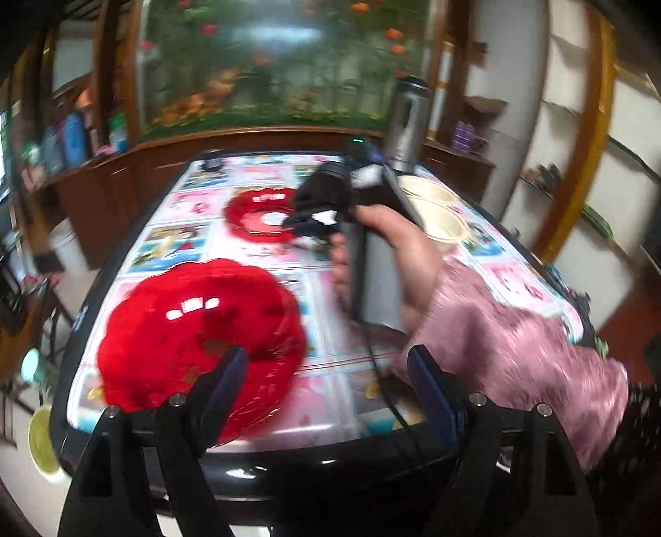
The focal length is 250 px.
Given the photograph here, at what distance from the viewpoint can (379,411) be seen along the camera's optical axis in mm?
202

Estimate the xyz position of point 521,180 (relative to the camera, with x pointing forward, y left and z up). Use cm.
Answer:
(106.6, -111.3, 57.3)

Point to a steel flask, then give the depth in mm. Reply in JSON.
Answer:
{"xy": [407, 123], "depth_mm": 569}

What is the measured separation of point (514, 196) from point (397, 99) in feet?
3.64

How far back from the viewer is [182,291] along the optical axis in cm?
25.3

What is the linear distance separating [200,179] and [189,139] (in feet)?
2.85

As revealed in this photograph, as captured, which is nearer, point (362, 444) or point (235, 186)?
point (362, 444)

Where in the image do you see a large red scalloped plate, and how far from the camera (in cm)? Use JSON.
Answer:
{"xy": [198, 330], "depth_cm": 24.5}

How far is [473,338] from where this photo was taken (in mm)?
143

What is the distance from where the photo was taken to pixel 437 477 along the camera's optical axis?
0.15 metres

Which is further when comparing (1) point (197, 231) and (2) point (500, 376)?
(1) point (197, 231)

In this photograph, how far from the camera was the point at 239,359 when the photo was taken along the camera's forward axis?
102 millimetres

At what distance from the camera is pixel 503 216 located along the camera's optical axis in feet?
4.21

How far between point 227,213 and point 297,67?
1.24m

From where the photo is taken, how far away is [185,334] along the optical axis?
0.24 m

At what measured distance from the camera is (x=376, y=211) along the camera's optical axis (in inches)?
7.29

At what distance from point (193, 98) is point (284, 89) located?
512mm

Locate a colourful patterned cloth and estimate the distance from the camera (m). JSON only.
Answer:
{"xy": [256, 247], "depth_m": 0.365}

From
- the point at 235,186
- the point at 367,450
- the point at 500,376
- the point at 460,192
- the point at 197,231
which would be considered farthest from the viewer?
the point at 460,192

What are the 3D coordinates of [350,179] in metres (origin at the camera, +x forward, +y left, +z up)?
(0.195, -0.018, 0.082)
